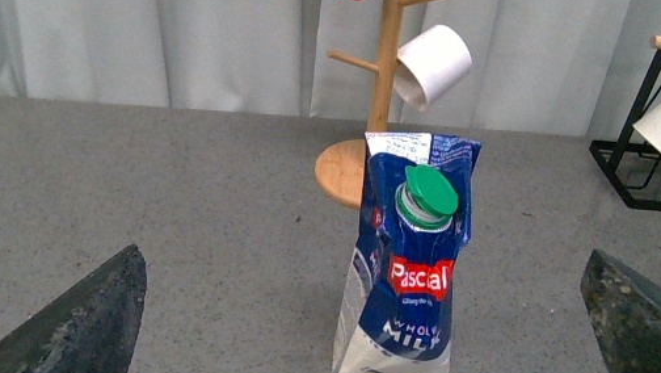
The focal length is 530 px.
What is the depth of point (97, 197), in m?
0.557
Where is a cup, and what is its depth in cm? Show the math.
Location: (436, 59)
Endpoints: (397, 92), (460, 38)
Size in pixels = sqrt((460 - 397)^2 + (92 - 38)^2) = 83 px
Real size ≈ 8.5 cm
Distance = focal length * real size / size in pixels = 530 * 8.5 / 83 = 54.3 cm
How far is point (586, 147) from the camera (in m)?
0.707
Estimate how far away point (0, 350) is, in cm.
7.0
